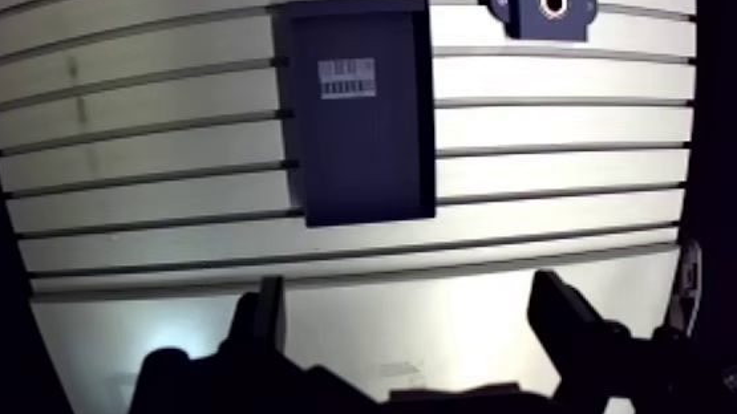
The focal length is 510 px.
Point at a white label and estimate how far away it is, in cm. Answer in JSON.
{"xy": [345, 77], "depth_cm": 45.2}
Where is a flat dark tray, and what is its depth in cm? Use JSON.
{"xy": [359, 110], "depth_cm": 46.5}
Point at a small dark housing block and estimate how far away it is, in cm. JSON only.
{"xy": [541, 4], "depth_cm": 40.7}
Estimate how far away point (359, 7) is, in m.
0.408
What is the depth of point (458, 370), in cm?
57.9
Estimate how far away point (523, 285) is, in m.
0.536
